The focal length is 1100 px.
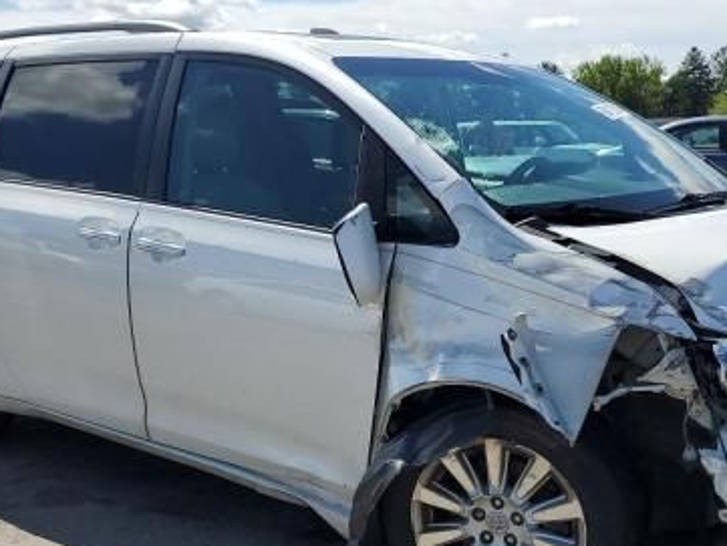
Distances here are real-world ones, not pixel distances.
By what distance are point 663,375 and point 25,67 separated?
3.17 m

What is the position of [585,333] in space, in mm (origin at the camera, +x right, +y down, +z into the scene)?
(609, 166, 2999)

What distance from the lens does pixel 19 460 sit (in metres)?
5.16

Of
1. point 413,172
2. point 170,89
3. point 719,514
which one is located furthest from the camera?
point 170,89

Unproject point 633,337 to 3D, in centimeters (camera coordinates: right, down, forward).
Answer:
(76, 18, 306)

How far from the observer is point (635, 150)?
4.20 metres

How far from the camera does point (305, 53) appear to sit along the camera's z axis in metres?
3.89

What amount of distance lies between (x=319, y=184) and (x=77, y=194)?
1.20 m

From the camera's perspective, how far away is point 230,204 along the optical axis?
12.8 ft

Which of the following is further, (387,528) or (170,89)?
(170,89)

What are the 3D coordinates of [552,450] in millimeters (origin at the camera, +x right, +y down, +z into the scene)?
(538, 503, 3086)

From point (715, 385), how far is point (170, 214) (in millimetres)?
2040

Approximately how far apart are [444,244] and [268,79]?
3.28 ft

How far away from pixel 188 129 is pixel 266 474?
1290 millimetres

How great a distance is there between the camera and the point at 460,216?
3330mm

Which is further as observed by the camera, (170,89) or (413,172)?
(170,89)

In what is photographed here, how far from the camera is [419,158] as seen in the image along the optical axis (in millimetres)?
3469

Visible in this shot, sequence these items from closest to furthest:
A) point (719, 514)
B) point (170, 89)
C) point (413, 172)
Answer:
1. point (719, 514)
2. point (413, 172)
3. point (170, 89)

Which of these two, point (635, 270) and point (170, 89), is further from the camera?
point (170, 89)

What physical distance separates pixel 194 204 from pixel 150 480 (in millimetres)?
1484

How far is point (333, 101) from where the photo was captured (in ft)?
12.1

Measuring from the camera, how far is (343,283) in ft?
11.4

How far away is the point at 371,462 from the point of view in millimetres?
3443
